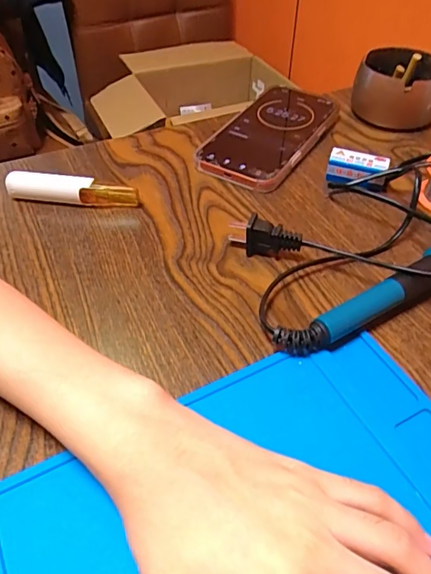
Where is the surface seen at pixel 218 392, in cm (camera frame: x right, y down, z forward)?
(0.2, 5.9, 26.8)

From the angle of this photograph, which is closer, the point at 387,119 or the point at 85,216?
the point at 85,216

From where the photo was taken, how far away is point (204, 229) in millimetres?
372

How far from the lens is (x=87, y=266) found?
13.37 inches

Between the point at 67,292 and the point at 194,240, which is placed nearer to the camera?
the point at 67,292

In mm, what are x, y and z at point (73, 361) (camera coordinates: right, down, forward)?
(-69, 36, 234)

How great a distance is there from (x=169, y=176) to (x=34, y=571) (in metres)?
0.305

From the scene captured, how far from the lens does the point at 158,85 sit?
1.041 meters

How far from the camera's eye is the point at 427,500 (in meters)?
0.232

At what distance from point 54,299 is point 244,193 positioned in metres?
0.181

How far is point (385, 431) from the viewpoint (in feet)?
0.838

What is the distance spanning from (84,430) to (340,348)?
156mm

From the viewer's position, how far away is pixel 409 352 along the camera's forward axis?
29.1 centimetres

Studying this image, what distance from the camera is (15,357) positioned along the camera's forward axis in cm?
23.4

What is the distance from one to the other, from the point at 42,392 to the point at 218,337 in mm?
113

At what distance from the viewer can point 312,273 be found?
337 millimetres

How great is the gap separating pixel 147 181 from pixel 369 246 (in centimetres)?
19.4

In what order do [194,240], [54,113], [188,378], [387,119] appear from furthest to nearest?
[54,113] > [387,119] > [194,240] > [188,378]

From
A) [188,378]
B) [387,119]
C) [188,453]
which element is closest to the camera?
[188,453]

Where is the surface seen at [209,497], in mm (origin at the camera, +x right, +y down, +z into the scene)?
(-2, 86, 197)

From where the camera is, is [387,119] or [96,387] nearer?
[96,387]

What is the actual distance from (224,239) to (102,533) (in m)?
0.209

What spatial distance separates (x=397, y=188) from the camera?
1.336 ft
